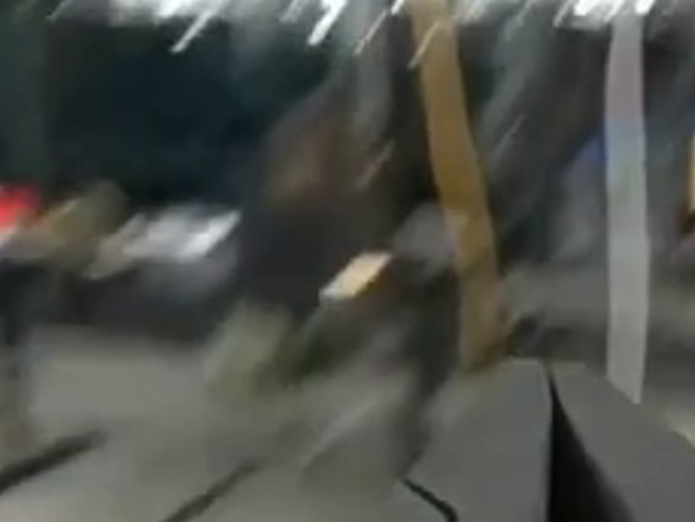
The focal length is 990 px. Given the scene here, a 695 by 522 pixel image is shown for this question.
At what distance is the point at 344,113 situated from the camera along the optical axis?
3522mm

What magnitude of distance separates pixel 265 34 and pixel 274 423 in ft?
4.871

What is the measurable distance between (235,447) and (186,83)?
58.53 inches

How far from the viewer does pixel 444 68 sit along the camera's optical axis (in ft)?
11.477

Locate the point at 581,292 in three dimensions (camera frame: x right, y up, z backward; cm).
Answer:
(32.6, -4.4, -134.3)

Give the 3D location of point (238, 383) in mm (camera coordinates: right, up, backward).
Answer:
(-411, -474, -3896)

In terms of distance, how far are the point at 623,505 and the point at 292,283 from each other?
8.012 ft

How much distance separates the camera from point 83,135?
13.868ft

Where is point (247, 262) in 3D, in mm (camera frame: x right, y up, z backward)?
(-246, -2, -2533)

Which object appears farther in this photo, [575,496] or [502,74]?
[502,74]

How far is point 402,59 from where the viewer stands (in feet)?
11.826

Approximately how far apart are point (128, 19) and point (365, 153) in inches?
48.38

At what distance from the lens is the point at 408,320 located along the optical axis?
247.5 cm

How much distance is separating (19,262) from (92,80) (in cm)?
177.5

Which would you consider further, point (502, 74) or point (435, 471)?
point (502, 74)

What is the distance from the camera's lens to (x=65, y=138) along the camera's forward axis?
4264 millimetres

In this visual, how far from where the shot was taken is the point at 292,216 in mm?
2531

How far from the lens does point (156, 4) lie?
401.5 centimetres

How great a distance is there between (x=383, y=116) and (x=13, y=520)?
1828 millimetres

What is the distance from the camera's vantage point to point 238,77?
3.922 m
